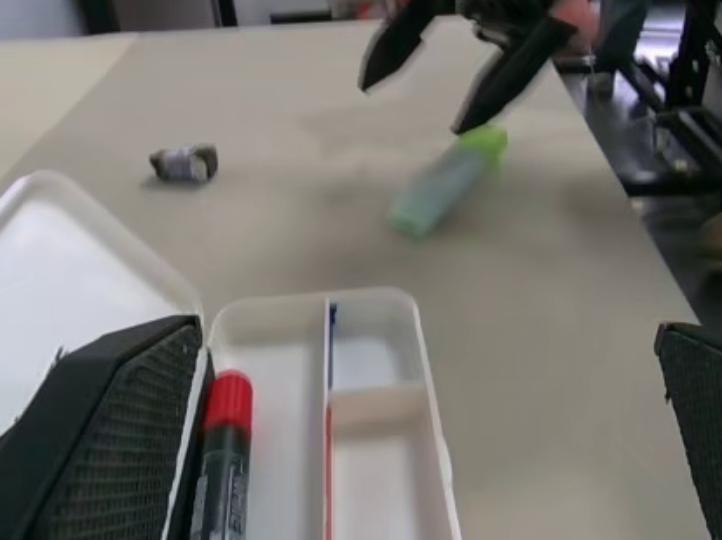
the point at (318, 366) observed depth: 0.271 metres
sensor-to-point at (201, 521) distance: 0.201 metres
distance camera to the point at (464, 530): 0.212 metres
